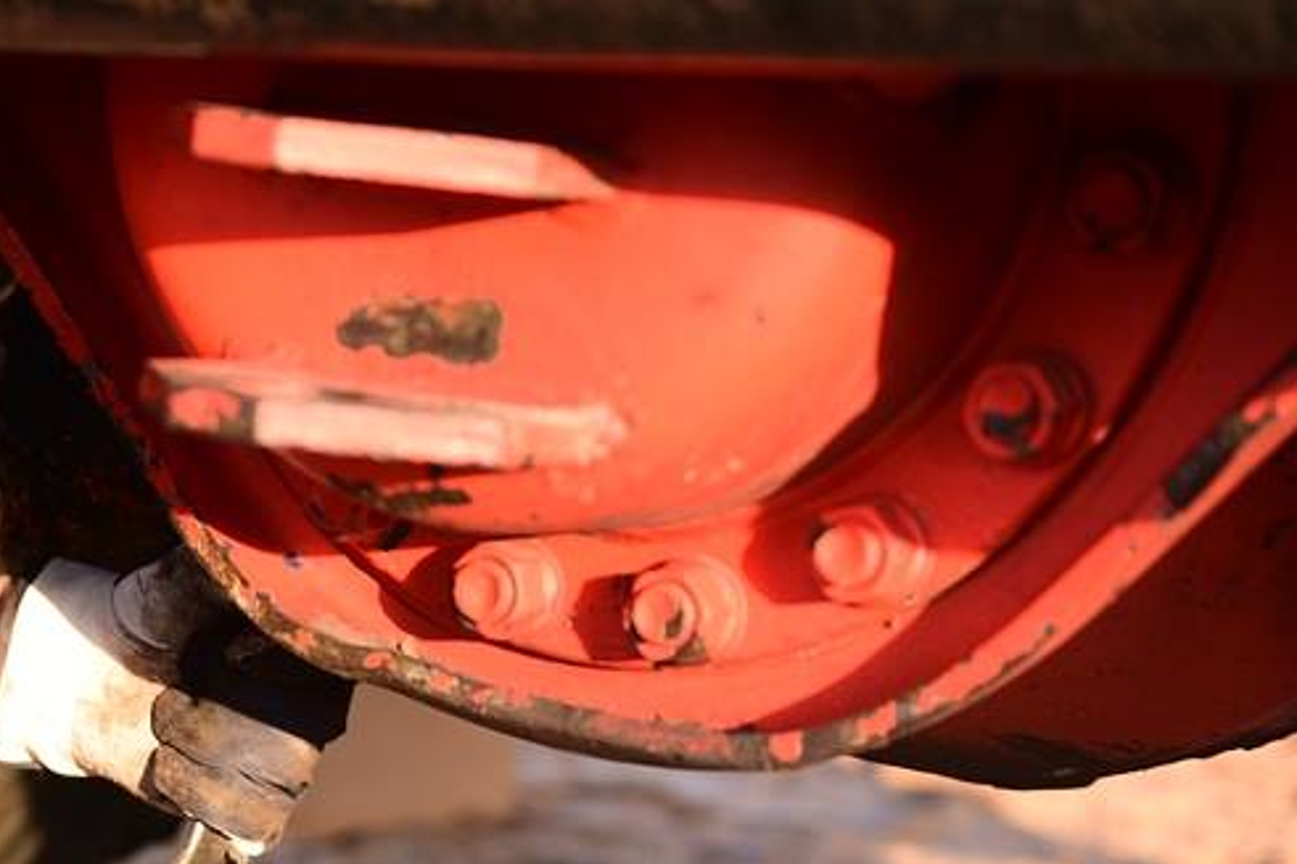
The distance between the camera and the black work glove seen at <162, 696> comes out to 1.333 m.
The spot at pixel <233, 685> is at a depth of 1.314 m.
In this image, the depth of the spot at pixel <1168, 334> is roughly 1.069 m.
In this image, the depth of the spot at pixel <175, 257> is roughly 1.156 m.
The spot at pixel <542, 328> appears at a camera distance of 1.108 m.
